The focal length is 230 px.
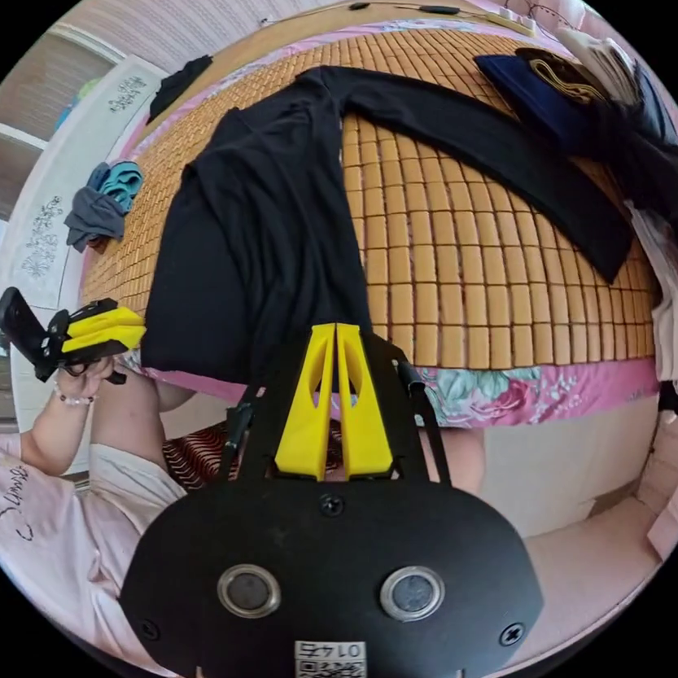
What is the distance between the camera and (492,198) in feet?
0.561

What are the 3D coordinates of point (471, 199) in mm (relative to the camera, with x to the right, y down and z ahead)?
(133, -136, 178)

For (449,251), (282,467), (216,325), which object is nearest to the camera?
(282,467)

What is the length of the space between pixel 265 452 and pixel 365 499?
3.2cm

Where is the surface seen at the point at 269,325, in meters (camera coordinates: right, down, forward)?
(-0.072, -0.013, 0.228)

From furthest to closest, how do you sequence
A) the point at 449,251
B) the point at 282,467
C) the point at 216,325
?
the point at 216,325 → the point at 449,251 → the point at 282,467

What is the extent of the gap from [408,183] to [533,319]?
0.181 meters

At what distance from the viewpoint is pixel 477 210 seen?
6.94 inches

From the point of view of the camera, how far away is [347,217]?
0.690 ft

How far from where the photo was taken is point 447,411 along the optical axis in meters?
0.193

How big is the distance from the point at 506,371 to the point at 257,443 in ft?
0.670

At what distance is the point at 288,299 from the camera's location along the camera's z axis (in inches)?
8.73

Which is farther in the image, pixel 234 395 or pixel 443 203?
pixel 234 395

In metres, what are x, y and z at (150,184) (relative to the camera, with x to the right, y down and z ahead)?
(-0.503, -0.403, 0.387)

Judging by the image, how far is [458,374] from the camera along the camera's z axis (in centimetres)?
18.4

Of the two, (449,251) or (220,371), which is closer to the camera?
(449,251)

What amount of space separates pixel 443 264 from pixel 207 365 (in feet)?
0.962

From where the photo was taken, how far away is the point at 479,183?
6.86 inches

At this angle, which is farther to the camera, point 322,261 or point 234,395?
point 234,395

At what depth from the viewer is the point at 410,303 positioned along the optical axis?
0.195 m

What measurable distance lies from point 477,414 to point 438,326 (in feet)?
0.312

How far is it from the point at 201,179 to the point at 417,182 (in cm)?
32.5

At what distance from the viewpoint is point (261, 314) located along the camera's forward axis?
230 millimetres
